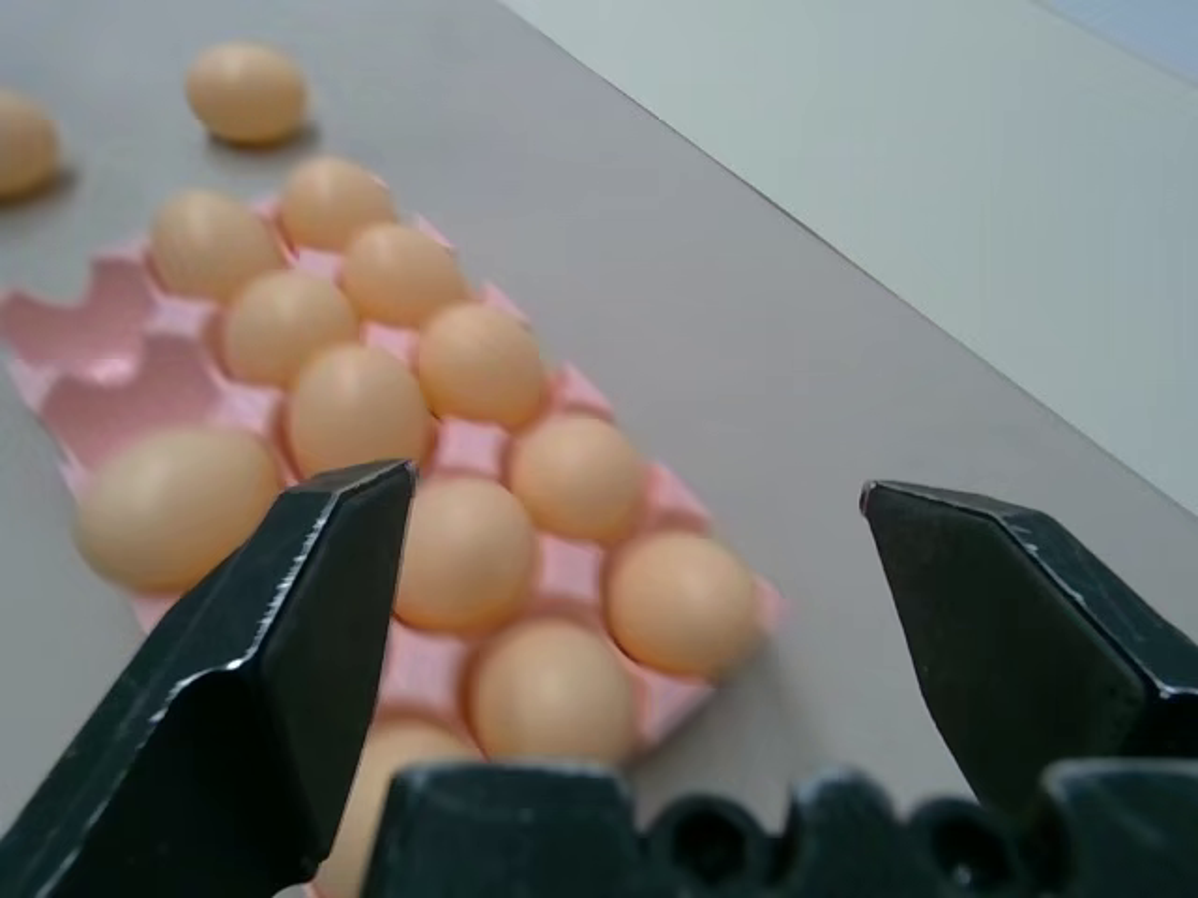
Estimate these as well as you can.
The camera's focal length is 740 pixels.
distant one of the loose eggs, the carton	The loose eggs.
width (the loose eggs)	0.052m.
